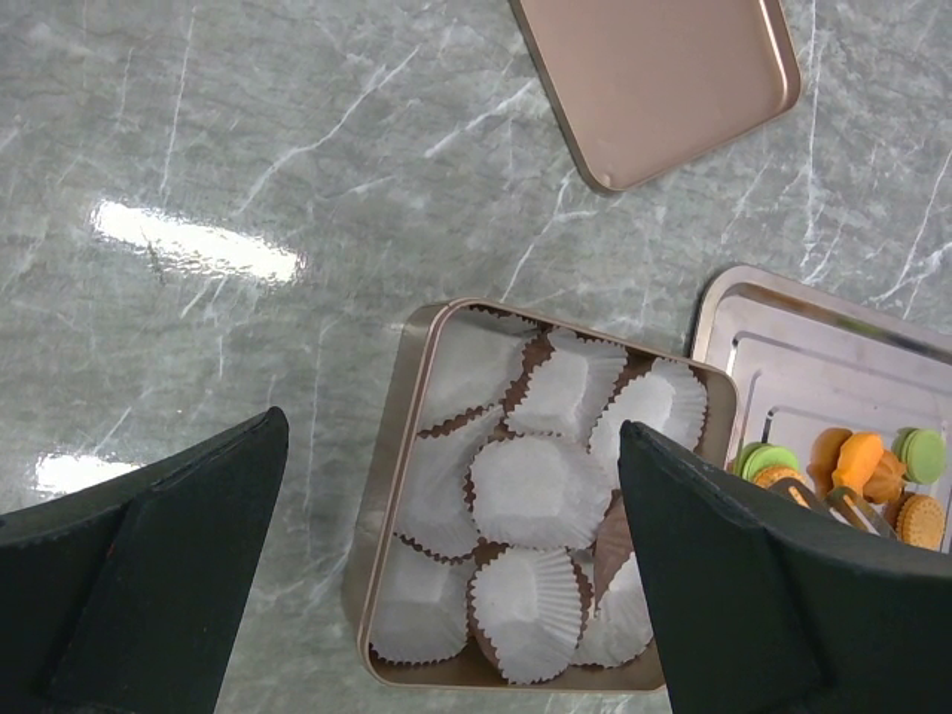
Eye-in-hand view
Q: lateral offset of the tray at (818, 363) from the end effector's fingertips. In centimetres, please. Answer in a sentence.
=> The horizontal offset in the image from the tool tip to the tray at (818, 363) is 25.8 centimeters to the right.
How far must the jaws travel forward to reach the level of the tray at (818, 363)? In centimetres, please. Answer in a sentence.
=> Along the tool axis, the tray at (818, 363) sits beyond the tool tip by 19.1 centimeters.
